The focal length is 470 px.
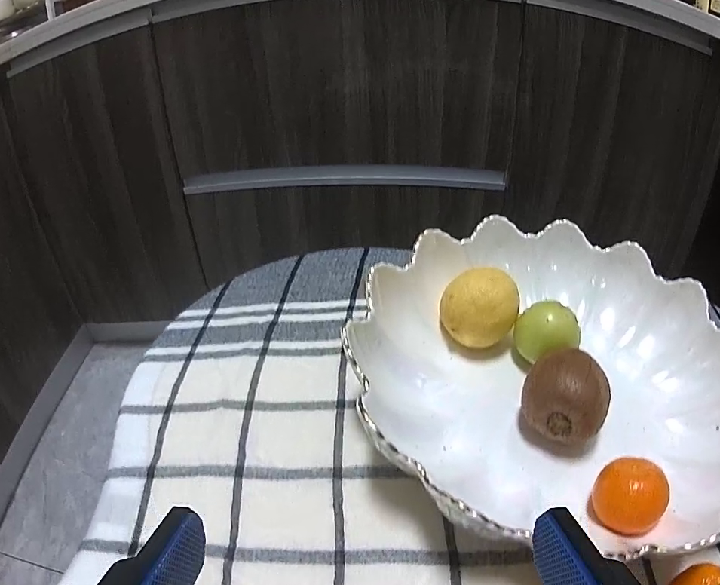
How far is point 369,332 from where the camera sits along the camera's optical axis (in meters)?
0.282

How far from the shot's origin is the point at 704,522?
6.49 inches

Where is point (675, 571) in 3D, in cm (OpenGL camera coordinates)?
(18.8, -15.2, -18.7)

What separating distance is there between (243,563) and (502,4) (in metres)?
0.771

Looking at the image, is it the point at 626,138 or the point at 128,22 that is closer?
the point at 128,22

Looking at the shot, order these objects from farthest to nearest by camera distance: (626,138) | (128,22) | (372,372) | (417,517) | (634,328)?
(626,138) > (128,22) > (634,328) > (372,372) > (417,517)

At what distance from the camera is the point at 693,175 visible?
2.314ft

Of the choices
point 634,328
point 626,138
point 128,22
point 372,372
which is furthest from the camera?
point 626,138

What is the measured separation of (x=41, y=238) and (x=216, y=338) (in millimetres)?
804

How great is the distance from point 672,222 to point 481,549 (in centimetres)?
84.1

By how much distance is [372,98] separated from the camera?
28.33 inches

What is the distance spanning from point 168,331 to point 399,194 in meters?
0.538

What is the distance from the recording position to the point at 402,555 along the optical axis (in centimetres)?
21.5

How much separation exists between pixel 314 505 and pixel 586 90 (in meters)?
0.748

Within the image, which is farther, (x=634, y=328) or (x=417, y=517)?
(x=634, y=328)

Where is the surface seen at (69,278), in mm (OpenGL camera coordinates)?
(-687, 66, -953)

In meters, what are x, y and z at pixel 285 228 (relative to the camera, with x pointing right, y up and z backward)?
(-0.140, 0.123, -0.869)

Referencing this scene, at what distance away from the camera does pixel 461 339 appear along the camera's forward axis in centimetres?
31.8

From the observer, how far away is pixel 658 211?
2.512ft

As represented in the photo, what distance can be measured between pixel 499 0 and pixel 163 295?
880 millimetres

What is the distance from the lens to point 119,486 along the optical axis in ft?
0.819

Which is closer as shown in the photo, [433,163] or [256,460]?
[256,460]

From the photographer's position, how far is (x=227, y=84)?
0.708 m
